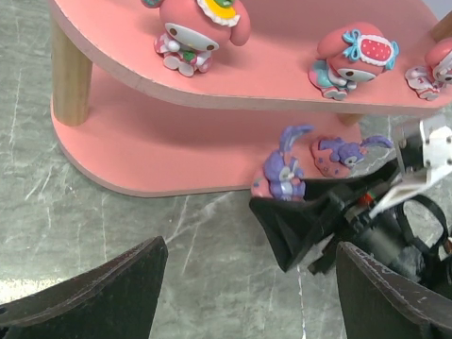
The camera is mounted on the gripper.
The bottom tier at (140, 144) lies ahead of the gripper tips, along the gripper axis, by 20.4 centimetres.
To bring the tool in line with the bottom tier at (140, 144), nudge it left.
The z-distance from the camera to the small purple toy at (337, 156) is 44.9 centimetres.
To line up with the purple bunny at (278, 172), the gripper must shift right.
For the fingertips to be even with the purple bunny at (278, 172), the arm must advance 16.2 centimetres.
